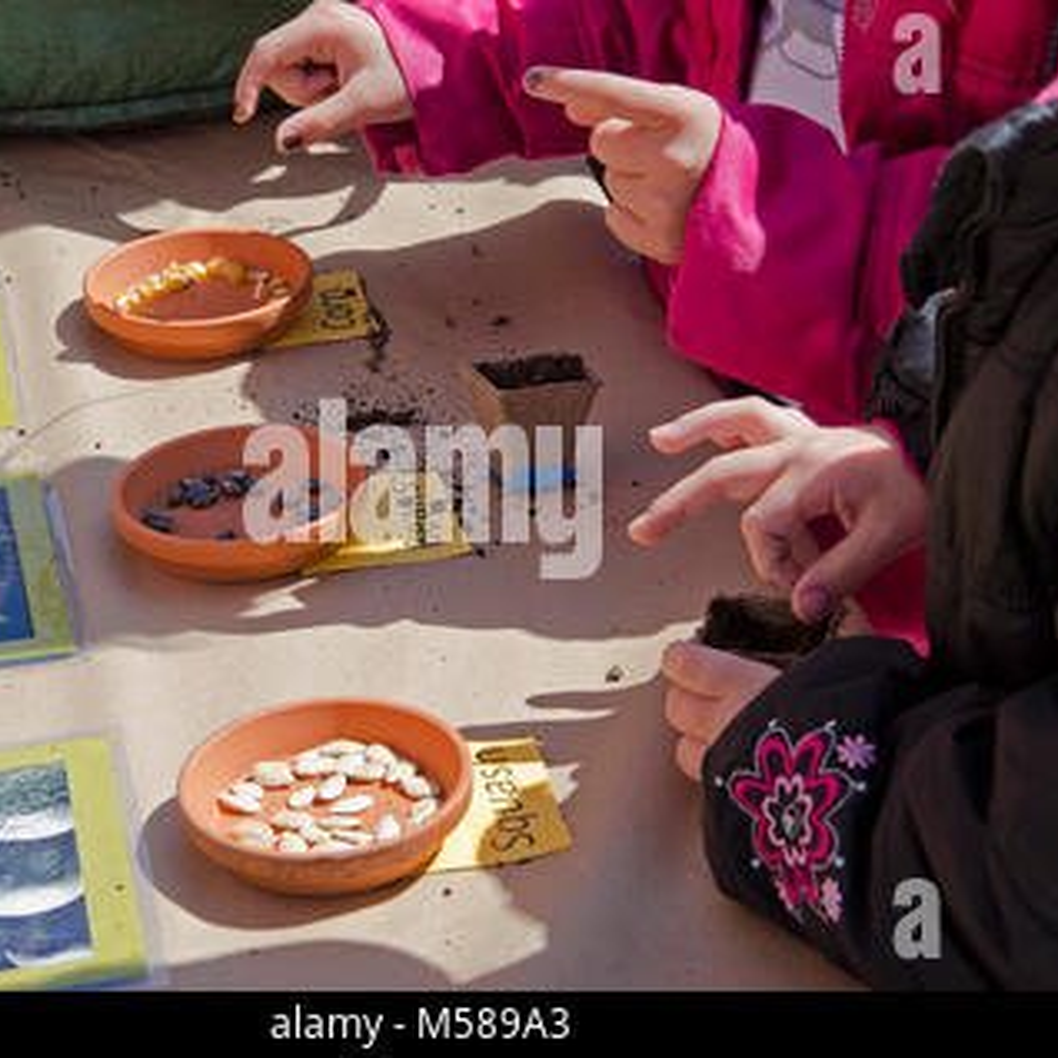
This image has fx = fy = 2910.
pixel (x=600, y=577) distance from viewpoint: 138 cm
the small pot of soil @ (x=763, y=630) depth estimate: 127 cm
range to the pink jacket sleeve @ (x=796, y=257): 131 cm
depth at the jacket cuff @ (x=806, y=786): 113 cm
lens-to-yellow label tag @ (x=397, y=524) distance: 141 cm
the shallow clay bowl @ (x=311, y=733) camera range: 125 cm
